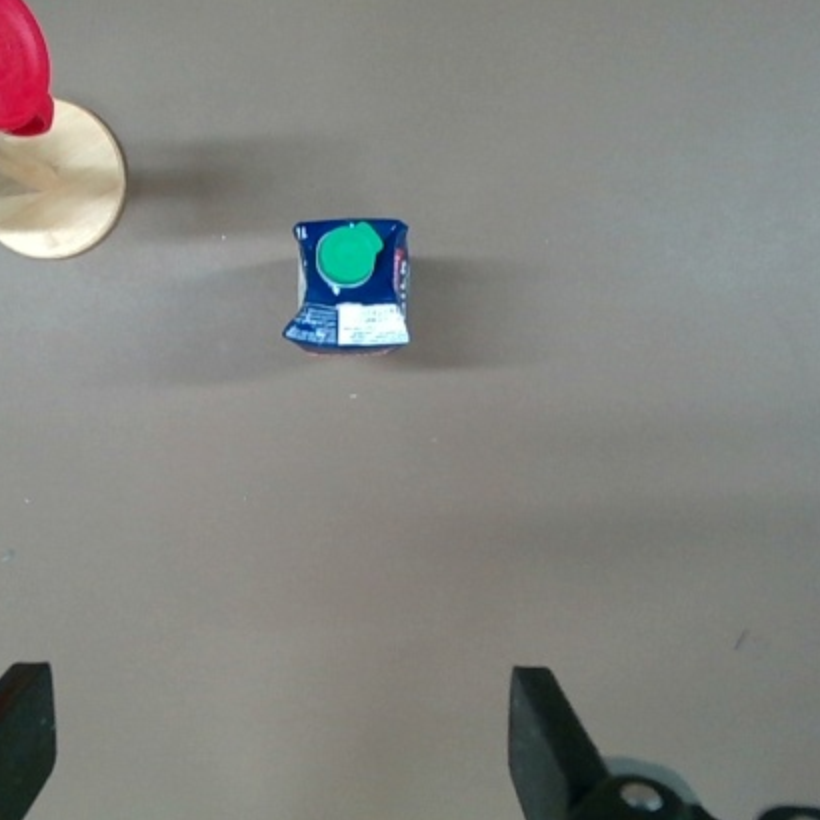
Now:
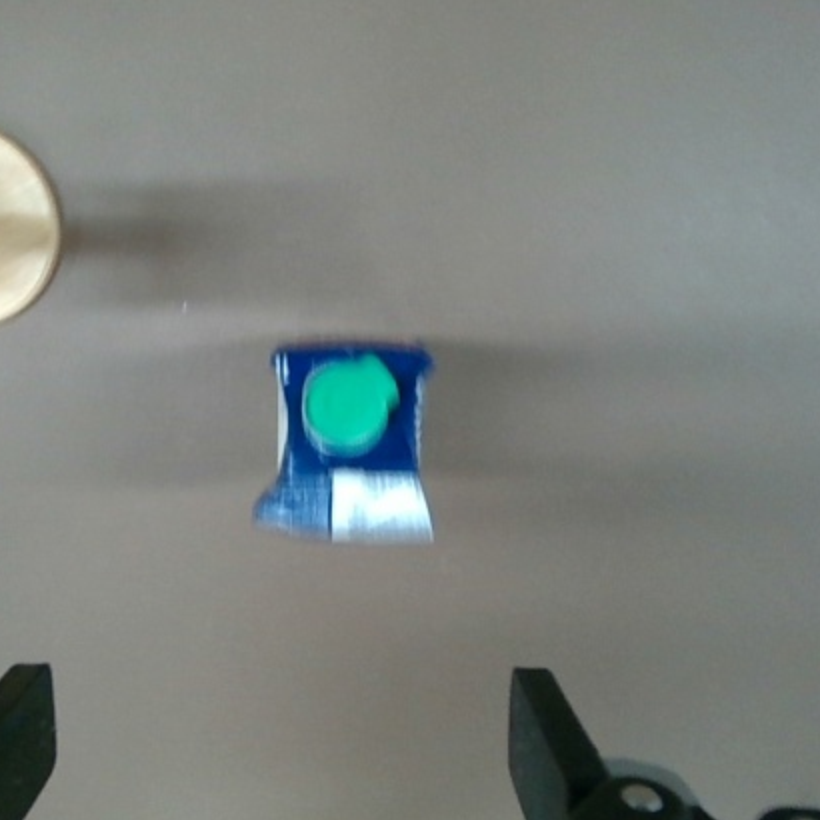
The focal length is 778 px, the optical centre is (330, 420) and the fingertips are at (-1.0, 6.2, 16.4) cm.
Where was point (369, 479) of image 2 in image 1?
[364, 309]
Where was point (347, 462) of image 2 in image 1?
[349, 295]
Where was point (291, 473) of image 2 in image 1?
[308, 305]
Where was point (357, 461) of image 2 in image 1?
[355, 293]
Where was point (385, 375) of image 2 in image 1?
[373, 234]
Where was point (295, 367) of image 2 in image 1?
[310, 233]
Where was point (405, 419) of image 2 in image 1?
[387, 260]
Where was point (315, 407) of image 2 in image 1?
[324, 258]
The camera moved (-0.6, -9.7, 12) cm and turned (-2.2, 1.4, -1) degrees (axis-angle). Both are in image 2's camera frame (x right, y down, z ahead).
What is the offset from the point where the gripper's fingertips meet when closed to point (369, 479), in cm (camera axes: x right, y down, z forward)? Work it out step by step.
Same point in image 1: (364, 309)
Lens distortion: small
Without the rotation = (364, 309) rotated by (2.2, -1.4, 1) degrees = (347, 279)
Shift in y = 279 - 479 = -200 px
Pixels from centre = 279 - 420 = -141 px
Depth = (focal length · move down - pixels from centre · move ahead) / shift = (778 · (-9.7) - (-141) · 12) / (-200) = (-7546.6 - (-1692)) / (-200) = -5854.6 / (-200) = 29.3 cm
Right of the camera = (x - centre x) · depth / focal length = (369 - 330) · 29.3 / 778 = 1.5 cm
Down from the camera = (y - centre y) · depth / focal length = (479 - 420) · 29.3 / 778 = 2.2 cm
From the fingertips = (right, down, depth) - fingertips = (1.5, 2.2, 29.3) - (-1.0, 6.2, 16.4) = (2.5, -4.0, 12.9) cm
If I closed now, would that point be between the fingertips? no
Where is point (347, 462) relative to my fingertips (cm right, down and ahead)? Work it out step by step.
Same point in image 1: (349, 295)
Lens distortion: small
Without the rotation = (349, 295) rotated by (2.2, -1.4, 1) degrees = (333, 264)
Shift in y = 264 - 462 = -198 px
Pixels from centre = 264 - 420 = -156 px
Depth = (focal length · move down - pixels from centre · move ahead) / shift = (778 · (-9.7) - (-156) · 12) / (-198) = (-7546.6 - (-1872)) / (-198) = -5674.6 / (-198) = 28.7 cm
Right of the camera = (x - centre x) · depth / focal length = (347 - 330) · 28.7 / 778 = 0.6 cm
Down from the camera = (y - centre y) · depth / focal length = (462 - 420) · 28.7 / 778 = 1.5 cm
From the fingertips = (right, down, depth) - fingertips = (0.6, 1.5, 28.7) - (-1.0, 6.2, 16.4) = (1.6, -4.7, 12.3) cm
If I closed now, would that point be between the fingertips? no
